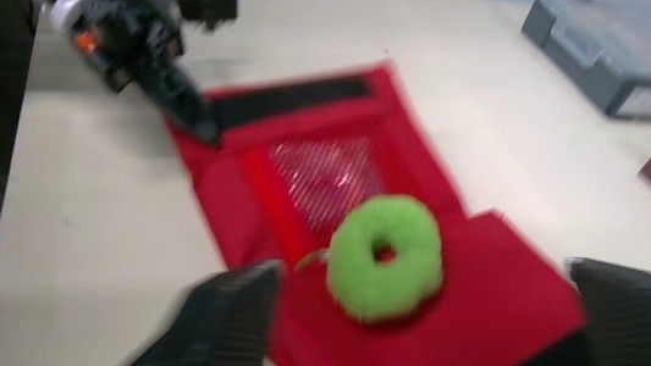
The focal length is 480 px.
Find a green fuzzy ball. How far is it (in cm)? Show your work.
Location: (375, 290)
Edges: (328, 262), (440, 254)
Size in the image = sqrt((440 - 328)^2 + (262 - 254)^2) = 112 px
Actual size: about 6.0 cm
Distance from the camera = focal length * actual size / size in the image = 480 * 6.0 / 112 = 25.7 cm
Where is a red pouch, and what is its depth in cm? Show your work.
Location: (310, 148)
Edges: (199, 196), (415, 131)
Size in the image = sqrt((415 - 199)^2 + (196 - 131)^2) = 226 px
Actual size: about 16.6 cm
Distance from the camera = focal length * actual size / size in the image = 480 * 16.6 / 226 = 35.3 cm
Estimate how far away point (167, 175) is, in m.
0.319
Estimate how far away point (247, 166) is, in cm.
31.7
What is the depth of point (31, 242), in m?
0.262
